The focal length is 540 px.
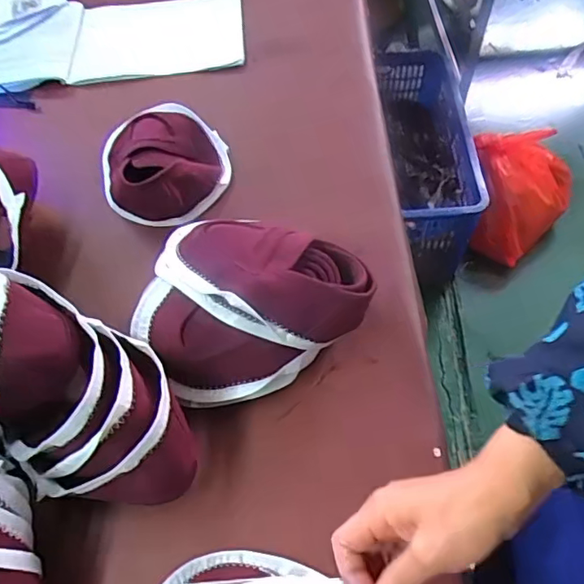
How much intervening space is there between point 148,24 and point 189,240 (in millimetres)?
795

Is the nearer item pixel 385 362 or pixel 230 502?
pixel 230 502

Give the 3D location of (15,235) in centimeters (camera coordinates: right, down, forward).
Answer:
(-32.7, -6.7, 64.4)

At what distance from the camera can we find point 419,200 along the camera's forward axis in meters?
1.46

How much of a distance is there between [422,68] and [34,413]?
172.2 cm

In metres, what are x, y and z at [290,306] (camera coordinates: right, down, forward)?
(-0.001, 0.014, 0.545)

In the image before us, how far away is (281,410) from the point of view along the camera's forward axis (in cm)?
58.1

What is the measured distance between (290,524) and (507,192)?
1.31 metres

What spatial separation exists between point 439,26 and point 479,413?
5.782ft

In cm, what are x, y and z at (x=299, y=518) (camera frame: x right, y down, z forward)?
(0.8, 22.5, 54.1)

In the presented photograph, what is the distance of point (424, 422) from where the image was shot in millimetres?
572

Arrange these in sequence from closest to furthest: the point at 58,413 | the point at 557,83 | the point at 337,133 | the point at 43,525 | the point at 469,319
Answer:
the point at 43,525 → the point at 58,413 → the point at 337,133 → the point at 469,319 → the point at 557,83

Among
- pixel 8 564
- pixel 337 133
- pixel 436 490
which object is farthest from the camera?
pixel 337 133

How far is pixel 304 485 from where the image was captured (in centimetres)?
55.3

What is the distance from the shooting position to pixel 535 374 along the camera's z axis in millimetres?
360

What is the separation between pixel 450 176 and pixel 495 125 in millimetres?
620

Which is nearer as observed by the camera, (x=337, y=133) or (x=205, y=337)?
(x=205, y=337)

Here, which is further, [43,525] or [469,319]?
[469,319]

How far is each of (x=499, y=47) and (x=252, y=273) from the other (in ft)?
7.57

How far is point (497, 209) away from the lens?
151.5 centimetres

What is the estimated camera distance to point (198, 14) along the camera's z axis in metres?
1.17

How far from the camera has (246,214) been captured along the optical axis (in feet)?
2.85

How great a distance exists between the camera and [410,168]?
155.8cm
